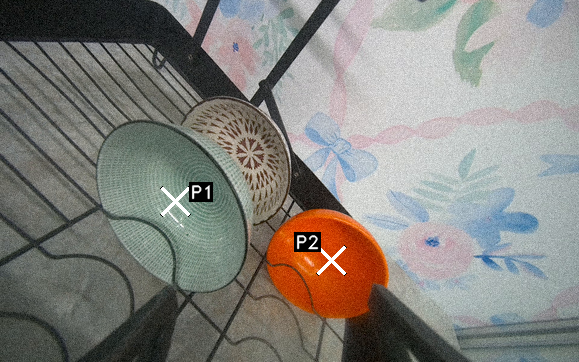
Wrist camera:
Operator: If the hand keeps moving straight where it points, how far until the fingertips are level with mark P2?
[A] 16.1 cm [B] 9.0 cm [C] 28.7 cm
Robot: [B]
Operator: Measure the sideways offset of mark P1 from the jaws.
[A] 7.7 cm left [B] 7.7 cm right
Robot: [A]
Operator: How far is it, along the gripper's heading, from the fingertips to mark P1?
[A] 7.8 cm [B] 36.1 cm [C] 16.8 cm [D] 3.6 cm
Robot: [A]
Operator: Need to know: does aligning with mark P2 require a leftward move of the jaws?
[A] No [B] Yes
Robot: [A]
